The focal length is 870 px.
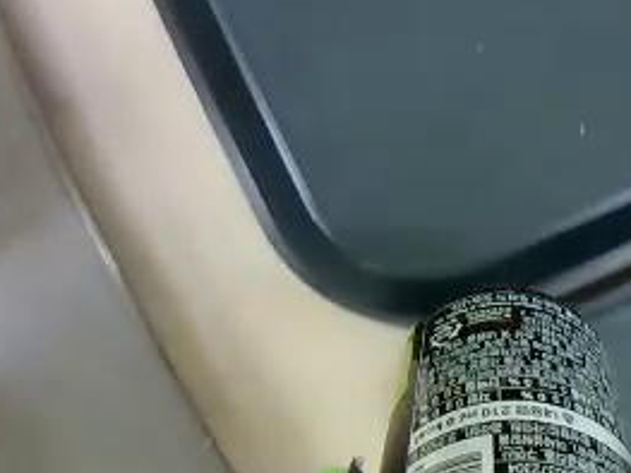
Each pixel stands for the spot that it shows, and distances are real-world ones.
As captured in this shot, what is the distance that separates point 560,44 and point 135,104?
0.144 m

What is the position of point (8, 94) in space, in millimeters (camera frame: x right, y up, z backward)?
(-112, 50, -300)

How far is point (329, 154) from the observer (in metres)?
0.288

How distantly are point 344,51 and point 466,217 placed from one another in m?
0.068

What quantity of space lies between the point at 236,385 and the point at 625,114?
0.550 ft

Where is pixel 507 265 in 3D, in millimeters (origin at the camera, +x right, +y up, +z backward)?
(64, -10, -289)

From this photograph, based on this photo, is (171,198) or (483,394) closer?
(483,394)

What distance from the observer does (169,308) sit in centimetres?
31.2

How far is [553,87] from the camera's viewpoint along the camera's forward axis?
0.271 metres

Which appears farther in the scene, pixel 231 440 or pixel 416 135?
pixel 231 440

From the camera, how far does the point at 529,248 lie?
28.6 centimetres

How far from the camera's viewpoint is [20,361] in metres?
0.325

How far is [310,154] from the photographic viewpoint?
28.9cm

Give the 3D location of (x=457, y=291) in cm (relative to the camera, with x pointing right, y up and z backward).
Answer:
(4.8, -1.9, -29.3)

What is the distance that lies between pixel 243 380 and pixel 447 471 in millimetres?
188

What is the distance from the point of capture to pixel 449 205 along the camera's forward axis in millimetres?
286

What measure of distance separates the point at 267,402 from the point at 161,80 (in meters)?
0.121

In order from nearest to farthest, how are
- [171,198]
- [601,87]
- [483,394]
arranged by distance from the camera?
[483,394] → [601,87] → [171,198]

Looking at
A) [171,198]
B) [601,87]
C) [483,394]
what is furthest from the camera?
[171,198]

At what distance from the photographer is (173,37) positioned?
28.3cm

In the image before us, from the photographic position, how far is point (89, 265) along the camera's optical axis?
1.018 ft

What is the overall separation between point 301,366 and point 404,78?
0.355 ft

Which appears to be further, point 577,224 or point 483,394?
point 577,224
